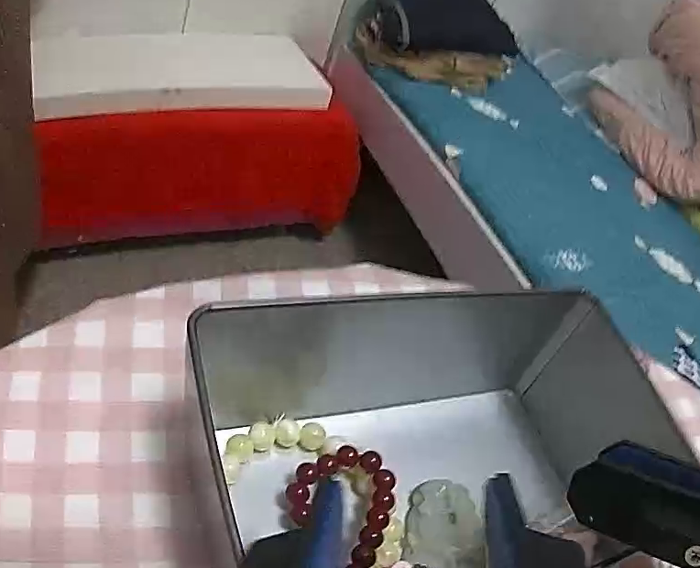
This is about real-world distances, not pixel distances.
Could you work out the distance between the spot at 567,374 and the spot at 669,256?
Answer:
0.965 m
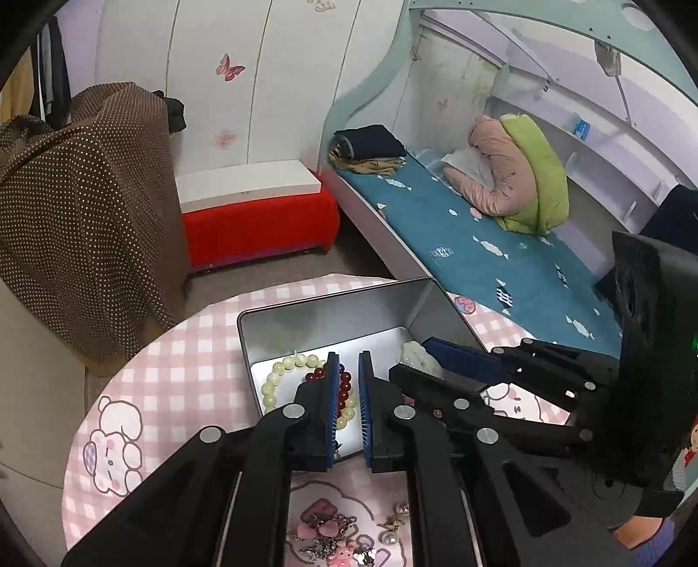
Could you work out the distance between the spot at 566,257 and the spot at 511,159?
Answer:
0.643 m
